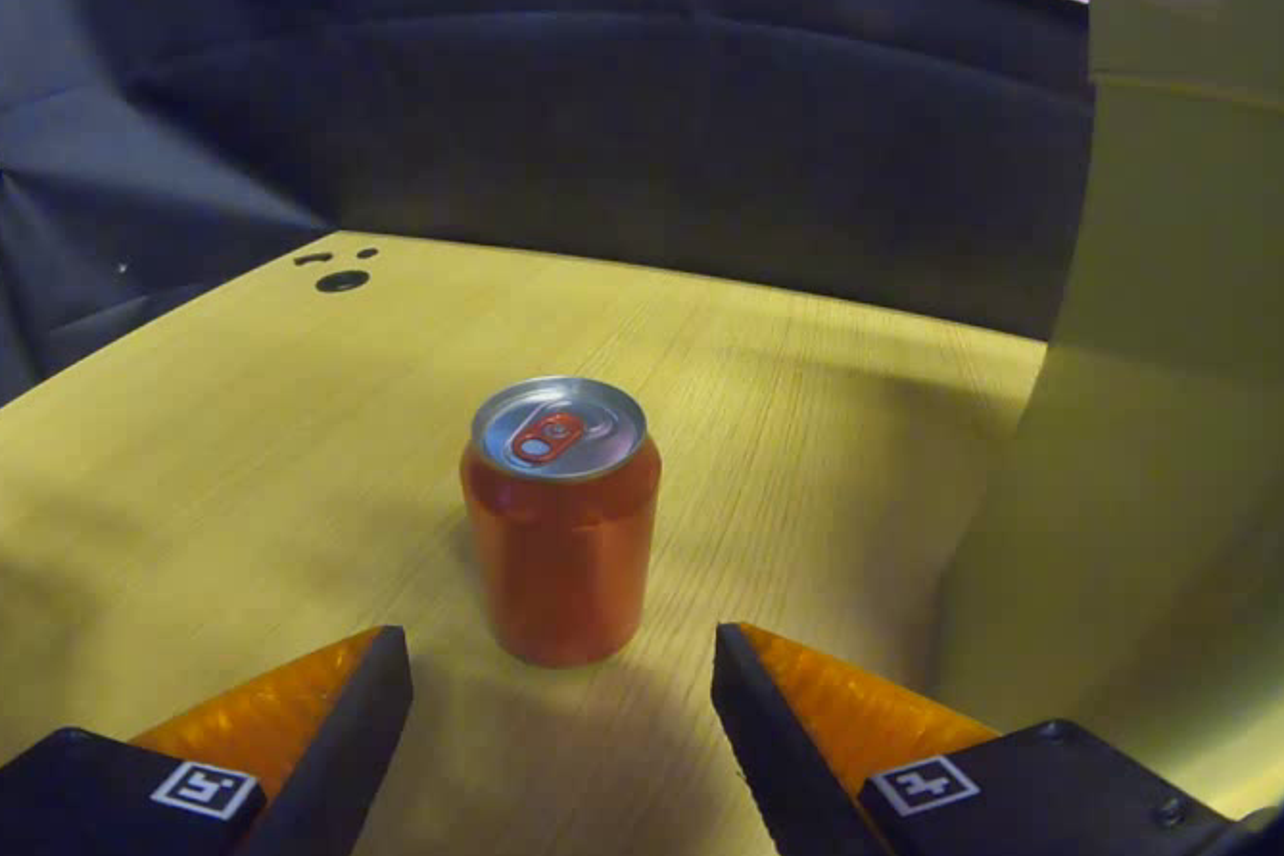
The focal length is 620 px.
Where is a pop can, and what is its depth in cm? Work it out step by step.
Pixel: (561, 455)
Edge pixels: (471, 522), (653, 522)
Size in the image = 653 - 471 = 182 px
Actual size ≈ 5.6 cm
Depth = focal length · actual size / size in the image = 620 · 5.6 / 182 = 19.1 cm
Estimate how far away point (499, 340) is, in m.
0.469
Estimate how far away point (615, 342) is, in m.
0.458
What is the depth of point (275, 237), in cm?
69.7
